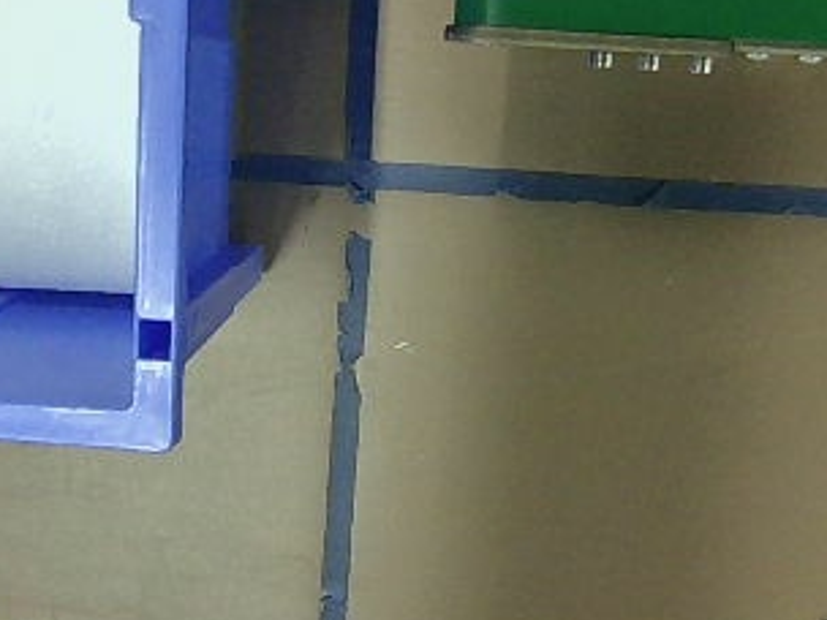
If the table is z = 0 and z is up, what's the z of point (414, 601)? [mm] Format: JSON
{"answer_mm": 0}

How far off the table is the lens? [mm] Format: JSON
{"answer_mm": 442}

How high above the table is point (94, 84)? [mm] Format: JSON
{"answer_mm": 31}

